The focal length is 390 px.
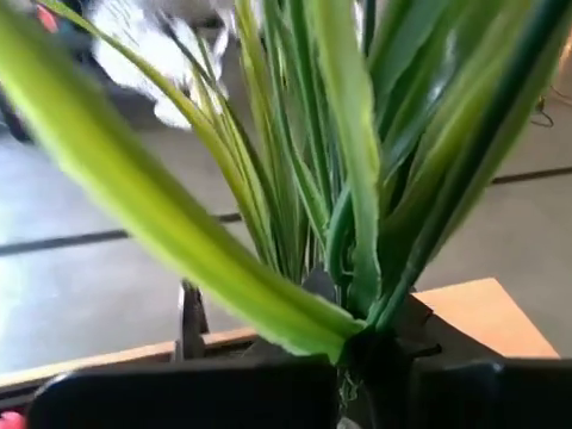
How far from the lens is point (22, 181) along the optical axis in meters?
2.231

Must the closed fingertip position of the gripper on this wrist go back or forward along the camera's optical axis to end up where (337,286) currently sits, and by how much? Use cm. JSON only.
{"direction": "back", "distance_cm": 2.0}

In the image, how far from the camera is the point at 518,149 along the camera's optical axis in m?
2.469

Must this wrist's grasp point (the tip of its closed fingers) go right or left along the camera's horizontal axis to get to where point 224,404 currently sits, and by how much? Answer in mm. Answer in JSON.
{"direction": "left", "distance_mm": 26}

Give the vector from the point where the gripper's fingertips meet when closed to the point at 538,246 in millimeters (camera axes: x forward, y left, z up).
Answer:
(1600, -1160, -130)

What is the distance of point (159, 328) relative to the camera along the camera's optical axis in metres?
1.421

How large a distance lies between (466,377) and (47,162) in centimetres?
275.6

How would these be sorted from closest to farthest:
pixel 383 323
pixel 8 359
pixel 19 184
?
pixel 383 323, pixel 8 359, pixel 19 184

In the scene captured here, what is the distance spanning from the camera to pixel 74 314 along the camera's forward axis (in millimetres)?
1493

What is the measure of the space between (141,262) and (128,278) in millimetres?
91

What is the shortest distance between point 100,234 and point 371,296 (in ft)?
6.462

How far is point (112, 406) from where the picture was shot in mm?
38

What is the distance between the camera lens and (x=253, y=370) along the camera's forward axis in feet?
0.118

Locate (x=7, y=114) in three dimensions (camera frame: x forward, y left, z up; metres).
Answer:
(2.579, 1.751, 0.629)

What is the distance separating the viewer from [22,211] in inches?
79.15

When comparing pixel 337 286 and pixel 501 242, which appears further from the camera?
pixel 501 242

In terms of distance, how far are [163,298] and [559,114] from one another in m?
3.187

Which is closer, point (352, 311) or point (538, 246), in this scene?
point (352, 311)

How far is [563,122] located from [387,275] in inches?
138.11

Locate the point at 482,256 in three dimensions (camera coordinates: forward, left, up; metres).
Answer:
(1.671, -0.884, -0.191)

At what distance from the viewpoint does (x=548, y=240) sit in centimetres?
174.3

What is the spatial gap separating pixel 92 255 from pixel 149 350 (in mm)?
1560

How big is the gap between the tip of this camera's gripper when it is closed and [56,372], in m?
0.324

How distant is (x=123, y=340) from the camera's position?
4.556ft

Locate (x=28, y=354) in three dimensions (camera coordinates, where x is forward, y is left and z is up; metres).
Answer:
(1.367, 0.864, -0.471)

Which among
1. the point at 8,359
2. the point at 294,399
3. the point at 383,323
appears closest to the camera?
the point at 294,399

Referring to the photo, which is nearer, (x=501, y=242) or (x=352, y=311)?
(x=352, y=311)
